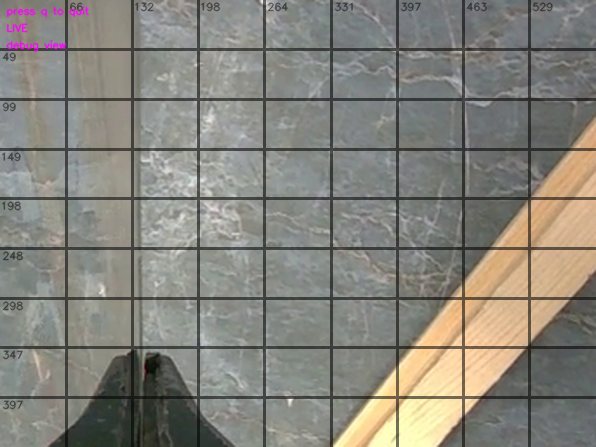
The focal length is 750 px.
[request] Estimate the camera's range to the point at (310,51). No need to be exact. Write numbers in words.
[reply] Twenty-two centimetres
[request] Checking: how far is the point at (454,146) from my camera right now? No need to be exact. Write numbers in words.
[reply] Twenty-two centimetres
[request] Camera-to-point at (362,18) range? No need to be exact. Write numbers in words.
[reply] Twenty-two centimetres
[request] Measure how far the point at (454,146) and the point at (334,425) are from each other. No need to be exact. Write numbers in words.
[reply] Nine centimetres
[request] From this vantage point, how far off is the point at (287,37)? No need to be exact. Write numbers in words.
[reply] Twenty-two centimetres
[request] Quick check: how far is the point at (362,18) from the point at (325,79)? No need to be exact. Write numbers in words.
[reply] Two centimetres
